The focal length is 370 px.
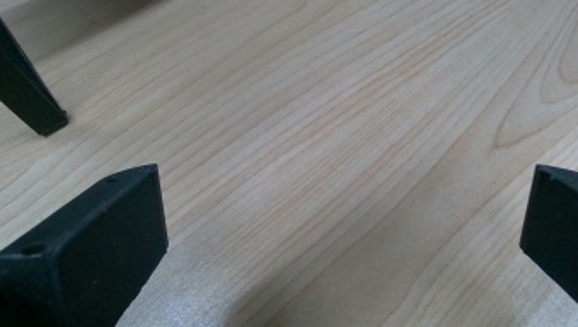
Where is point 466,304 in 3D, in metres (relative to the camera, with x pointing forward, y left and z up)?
(0.150, -0.073, -0.058)

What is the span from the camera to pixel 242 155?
0.212m

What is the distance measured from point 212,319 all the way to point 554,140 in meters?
0.192

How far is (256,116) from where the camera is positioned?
0.227 m

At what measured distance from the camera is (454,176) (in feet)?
0.604

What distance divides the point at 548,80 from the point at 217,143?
19.9 cm

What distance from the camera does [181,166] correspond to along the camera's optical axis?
21.4cm

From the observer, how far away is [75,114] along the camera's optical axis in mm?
253

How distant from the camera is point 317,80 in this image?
0.237 metres

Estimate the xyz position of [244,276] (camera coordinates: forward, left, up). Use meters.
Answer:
(0.171, 0.020, -0.052)

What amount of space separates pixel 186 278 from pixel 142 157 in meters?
0.083

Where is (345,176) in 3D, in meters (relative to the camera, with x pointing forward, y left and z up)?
(0.193, -0.030, -0.007)

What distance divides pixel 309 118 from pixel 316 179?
0.043 metres

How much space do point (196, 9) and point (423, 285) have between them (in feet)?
0.891

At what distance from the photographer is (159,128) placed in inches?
9.21

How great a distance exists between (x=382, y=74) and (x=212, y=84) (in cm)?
11.3

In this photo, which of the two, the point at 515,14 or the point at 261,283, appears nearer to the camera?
the point at 261,283

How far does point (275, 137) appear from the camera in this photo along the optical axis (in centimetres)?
21.6

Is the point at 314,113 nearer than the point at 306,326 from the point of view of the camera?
No

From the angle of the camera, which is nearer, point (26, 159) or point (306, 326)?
point (306, 326)

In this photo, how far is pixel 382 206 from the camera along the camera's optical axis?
0.591 ft
